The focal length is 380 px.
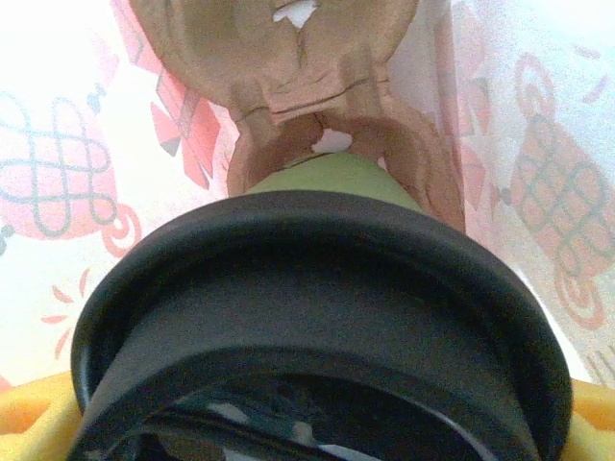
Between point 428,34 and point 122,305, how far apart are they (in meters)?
0.19

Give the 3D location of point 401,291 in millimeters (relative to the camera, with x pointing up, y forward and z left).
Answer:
(-9, 62, -15)

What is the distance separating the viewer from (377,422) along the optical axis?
0.07 metres

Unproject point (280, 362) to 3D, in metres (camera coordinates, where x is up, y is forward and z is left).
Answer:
(-0.018, 0.053, 0.004)

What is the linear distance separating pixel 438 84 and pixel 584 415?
0.17 metres

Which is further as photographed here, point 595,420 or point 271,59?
point 271,59

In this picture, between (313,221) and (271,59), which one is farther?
(271,59)

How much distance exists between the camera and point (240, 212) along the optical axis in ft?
0.20

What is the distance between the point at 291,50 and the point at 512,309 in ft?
0.55

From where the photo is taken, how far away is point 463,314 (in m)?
0.07

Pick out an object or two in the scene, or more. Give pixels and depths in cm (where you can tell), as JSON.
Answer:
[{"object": "brown pulp tray", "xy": [278, 48], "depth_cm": 18.7}, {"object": "black lid", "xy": [317, 317], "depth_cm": 5.5}, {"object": "cup", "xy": [336, 178]}]

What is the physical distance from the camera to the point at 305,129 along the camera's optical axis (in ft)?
0.66

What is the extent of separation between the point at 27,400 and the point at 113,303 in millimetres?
27

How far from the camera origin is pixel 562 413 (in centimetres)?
6.1

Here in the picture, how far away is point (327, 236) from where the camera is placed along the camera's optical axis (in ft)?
0.20

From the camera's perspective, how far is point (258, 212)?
0.06 m

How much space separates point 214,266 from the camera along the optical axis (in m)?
0.07
